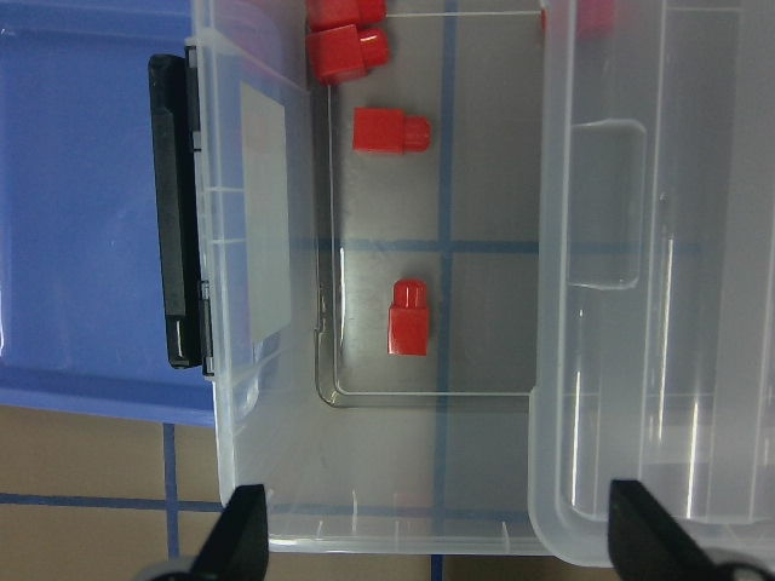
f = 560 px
[INFO] claw tip to the red block located at (409, 317) distance: 27.3 cm
